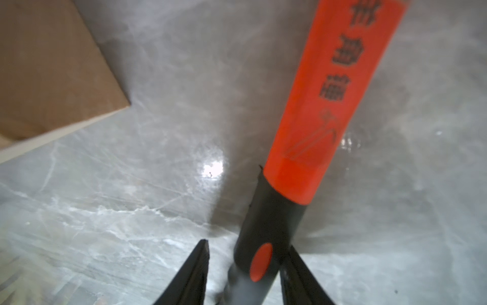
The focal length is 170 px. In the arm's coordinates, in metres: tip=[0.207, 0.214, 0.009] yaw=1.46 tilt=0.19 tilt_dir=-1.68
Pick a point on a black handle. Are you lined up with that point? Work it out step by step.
Black handle: pixel (265, 219)
Where the gripper would land: (243, 249)
Offset right in the picture ≈ 0.011 m
Offset up in the picture ≈ 0.035 m
Picture right, in the arm's axes = (cos(yaw), sin(yaw)) = (cos(1.46), sin(1.46)) = (0.111, 0.994)
Picture up, in the arm's axes = (-sin(yaw), cos(yaw)) = (-0.994, 0.111)
Move = offset right × picture right + offset up × picture up = 0.011 × (0.111, 0.994) + 0.035 × (-0.994, 0.111) = (-0.034, 0.015) m
New position = tip + move = (0.207, 0.214) + (-0.034, 0.015) = (0.173, 0.229) m
Length of the move = √((-0.034)² + 0.015²) = 0.037 m
Lined up (within 0.02 m)? 0.037 ≥ 0.02, so no
